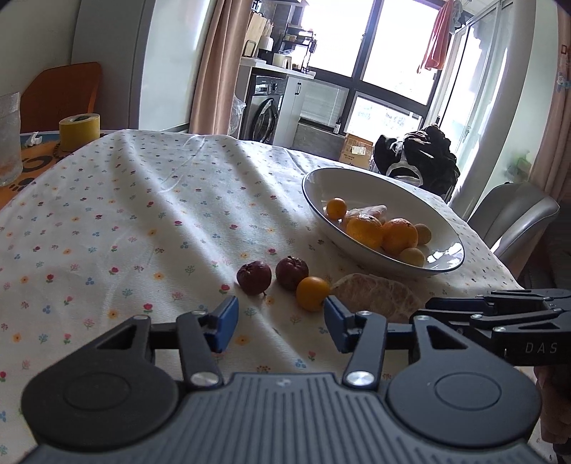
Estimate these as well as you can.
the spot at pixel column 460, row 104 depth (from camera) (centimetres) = 147
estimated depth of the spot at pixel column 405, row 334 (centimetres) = 9
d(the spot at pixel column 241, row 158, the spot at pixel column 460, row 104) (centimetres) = 198
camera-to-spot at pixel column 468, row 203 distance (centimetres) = 110
